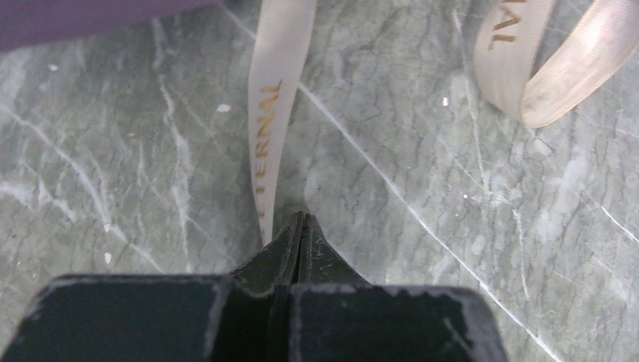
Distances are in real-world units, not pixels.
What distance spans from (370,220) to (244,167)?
0.065m

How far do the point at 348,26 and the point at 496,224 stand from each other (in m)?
0.123

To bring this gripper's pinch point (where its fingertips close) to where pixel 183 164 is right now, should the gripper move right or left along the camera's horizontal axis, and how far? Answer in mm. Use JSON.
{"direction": "left", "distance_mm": 56}

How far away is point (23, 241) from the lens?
0.141 m

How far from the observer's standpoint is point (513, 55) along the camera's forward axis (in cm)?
14.1

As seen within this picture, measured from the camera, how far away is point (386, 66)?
15.9 centimetres

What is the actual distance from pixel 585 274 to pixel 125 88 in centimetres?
24.7

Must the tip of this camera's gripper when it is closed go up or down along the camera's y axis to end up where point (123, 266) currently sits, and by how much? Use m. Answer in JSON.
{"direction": "down", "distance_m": 0.020}

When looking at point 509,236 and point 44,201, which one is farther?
point 509,236

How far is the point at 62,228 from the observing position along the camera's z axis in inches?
5.62

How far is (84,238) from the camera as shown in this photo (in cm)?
14.4

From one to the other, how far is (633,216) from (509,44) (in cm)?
12.1

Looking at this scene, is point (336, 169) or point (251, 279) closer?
point (251, 279)

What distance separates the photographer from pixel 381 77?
15.9cm

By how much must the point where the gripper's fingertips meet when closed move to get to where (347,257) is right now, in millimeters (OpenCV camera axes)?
(20, 18, 7)

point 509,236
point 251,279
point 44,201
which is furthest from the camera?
point 509,236

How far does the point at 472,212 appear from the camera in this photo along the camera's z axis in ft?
0.537

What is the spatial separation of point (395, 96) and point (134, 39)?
0.124 meters

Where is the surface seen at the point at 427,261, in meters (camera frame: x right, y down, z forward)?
(0.054, 0.039, 0.161)

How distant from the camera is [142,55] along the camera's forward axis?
14.7cm

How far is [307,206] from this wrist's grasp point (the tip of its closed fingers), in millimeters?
8

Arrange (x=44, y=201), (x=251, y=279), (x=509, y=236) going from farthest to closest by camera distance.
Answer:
(x=509, y=236) > (x=44, y=201) > (x=251, y=279)

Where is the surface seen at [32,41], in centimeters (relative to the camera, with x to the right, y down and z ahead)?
(-12.6, -6.2, 14.2)

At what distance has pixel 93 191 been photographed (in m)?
0.144

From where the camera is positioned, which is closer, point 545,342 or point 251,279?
point 251,279

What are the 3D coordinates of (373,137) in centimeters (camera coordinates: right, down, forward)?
(2.7, -2.2, 15.8)

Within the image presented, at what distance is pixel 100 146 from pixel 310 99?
97mm
